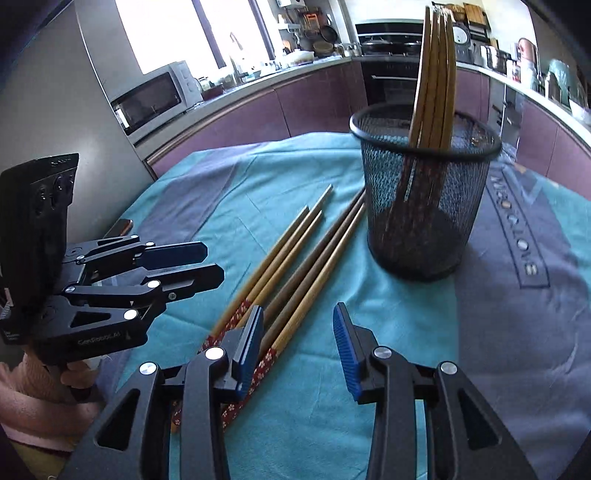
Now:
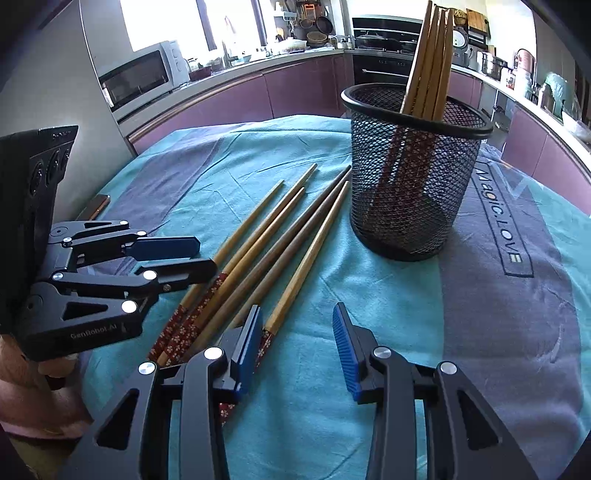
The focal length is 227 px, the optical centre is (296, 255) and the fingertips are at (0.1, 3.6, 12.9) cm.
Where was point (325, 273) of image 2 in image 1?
[343, 296]
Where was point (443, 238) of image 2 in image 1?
[457, 257]
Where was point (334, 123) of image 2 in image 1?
[347, 140]
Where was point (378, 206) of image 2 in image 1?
[393, 229]
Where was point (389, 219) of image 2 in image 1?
[404, 242]
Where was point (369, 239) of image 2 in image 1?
[385, 262]
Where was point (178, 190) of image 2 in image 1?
[200, 216]
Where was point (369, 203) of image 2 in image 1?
[384, 226]
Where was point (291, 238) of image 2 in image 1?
[311, 264]
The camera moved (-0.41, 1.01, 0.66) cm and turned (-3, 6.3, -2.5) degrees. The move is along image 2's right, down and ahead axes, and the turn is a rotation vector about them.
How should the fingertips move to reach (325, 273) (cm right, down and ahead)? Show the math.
Match in image 1: (343, 296)
Lens distortion: too large to triangulate
Estimated depth ≈ 14.4 cm
Right of the camera = (x − centre x) × depth ÷ focal length = (325 − 296) × 14.4 ÷ 227 = 1.8 cm
Down from the camera = (y − centre y) × depth ÷ focal length = (273 − 255) × 14.4 ÷ 227 = 1.1 cm
From the fingertips = (right, down, depth) − fingertips = (1.8, 1.1, 14.4) − (0.1, 3.6, 12.9) = (1.7, -2.5, 1.5) cm
Between the fingers? no
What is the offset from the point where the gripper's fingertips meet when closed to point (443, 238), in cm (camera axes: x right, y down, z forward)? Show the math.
Match in image 1: (457, 257)
Lens distortion: too large to triangulate
Estimated depth ≈ 13.1 cm
Right of the camera ≈ 10.0 cm
Down from the camera ≈ -1.1 cm
From the fingertips = (right, down, depth) − fingertips = (10.0, -1.1, 13.1) − (0.1, 3.6, 12.9) = (9.9, -4.7, 0.2) cm
Between the fingers? no
